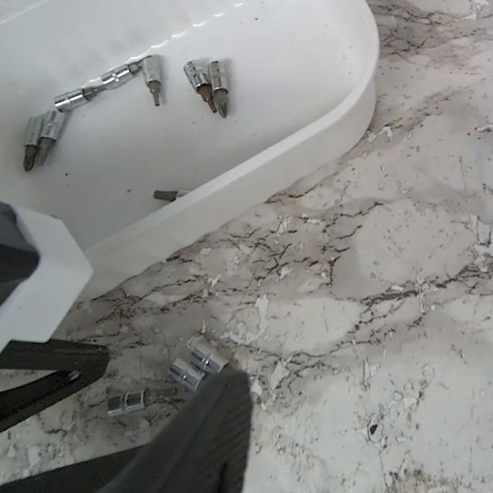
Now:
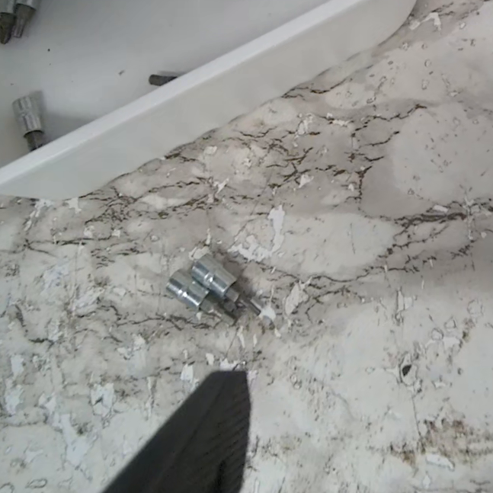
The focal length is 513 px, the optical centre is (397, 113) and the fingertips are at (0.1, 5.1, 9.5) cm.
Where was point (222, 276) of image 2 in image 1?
[216, 359]
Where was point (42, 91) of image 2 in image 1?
[60, 209]
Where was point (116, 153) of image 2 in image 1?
[129, 259]
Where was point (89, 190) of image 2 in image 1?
[100, 293]
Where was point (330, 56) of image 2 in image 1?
[305, 167]
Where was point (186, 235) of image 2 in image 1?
[184, 326]
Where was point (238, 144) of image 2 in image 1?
[228, 245]
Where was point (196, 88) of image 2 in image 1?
[201, 201]
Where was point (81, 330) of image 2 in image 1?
[92, 418]
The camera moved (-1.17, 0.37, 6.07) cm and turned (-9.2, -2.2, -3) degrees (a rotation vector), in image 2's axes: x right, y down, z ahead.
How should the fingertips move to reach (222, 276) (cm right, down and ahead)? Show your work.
Same point in image 1: (216, 359)
Lens distortion: small, but non-square pixels can throw off triangulation
Estimated depth ≈ 22.3 cm
Right of the camera ≈ -7.6 cm
Down from the camera ≈ 6.6 cm
From the fingertips = (right, down, depth) − fingertips = (-7.6, 6.6, 22.3) − (0.1, 5.1, 9.5) = (-7.7, 1.5, 12.8) cm
If I closed now, would that point be between the fingertips? no
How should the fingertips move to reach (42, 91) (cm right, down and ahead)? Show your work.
Same point in image 1: (60, 209)
Lens distortion: small
Without the rotation = (60, 209) rotated by (9.2, 2.2, 3) degrees = (90, 108)
Parallax in x = 90 − 42 = 48 px
Pixels from centre = 90 − 397 = -307 px
Depth = (focal length × move right − pixels from centre × move ahead) ÷ parallax = (513 × (-1.17) − (-307) × 6.07) ÷ 48 = (-600.21 − (-1863.49)) ÷ 48 = 1263.28 ÷ 48 = 26.3 cm
Right of the camera = (x − centre x) × depth ÷ focal length = (42 − 397) × 26.3 ÷ 513 = -18.2 cm
Down from the camera = (y − centre y) × depth ÷ focal length = (91 − 113) × 26.3 ÷ 513 = -1.1 cm
From the fingertips = (right, down, depth) − fingertips = (-18.2, -1.1, 26.3) − (0.1, 5.1, 9.5) = (-18.3, -6.2, 16.8) cm
If I closed now, would that point be between the fingertips? no
